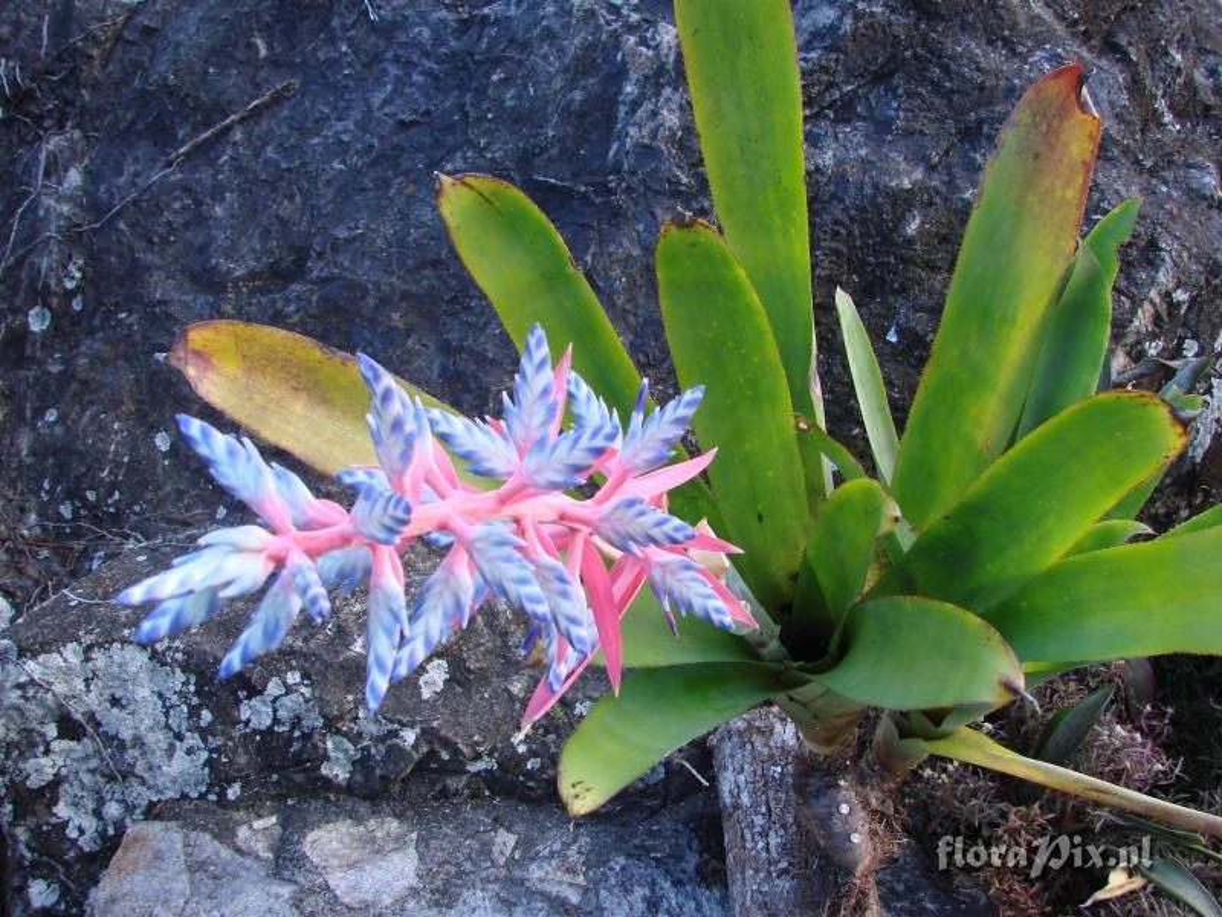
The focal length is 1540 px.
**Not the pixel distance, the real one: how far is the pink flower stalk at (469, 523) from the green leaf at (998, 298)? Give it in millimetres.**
379 millimetres

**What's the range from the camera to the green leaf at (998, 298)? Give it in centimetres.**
85.9 centimetres

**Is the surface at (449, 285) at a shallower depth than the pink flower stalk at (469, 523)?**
No

